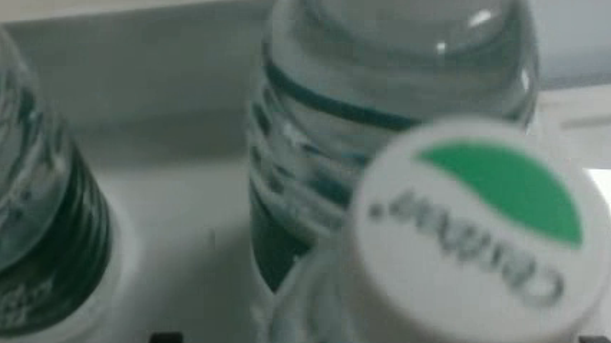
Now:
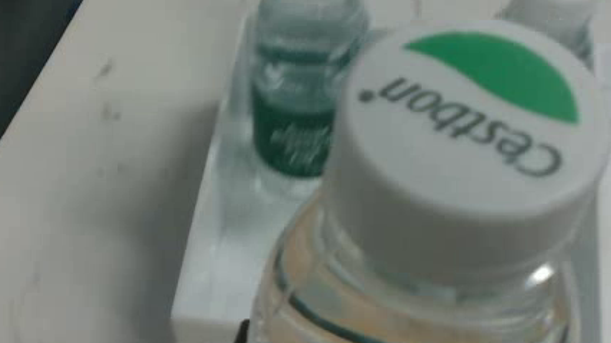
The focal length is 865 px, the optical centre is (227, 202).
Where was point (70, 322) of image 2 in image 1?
out of view
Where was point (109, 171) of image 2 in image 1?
out of view
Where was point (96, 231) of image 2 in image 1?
out of view
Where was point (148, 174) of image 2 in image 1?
out of view
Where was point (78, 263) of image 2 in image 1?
out of view
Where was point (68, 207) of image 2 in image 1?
out of view
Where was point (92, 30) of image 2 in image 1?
out of view
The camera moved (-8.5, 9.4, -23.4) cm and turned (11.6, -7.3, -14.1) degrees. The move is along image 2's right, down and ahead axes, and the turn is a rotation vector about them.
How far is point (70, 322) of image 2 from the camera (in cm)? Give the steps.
In image 1: out of view, so can't triangulate
Depth by eye ≈ 49.4 cm
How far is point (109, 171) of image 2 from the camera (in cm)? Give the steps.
In image 1: out of view, so can't triangulate
Depth by eye ≈ 54.7 cm
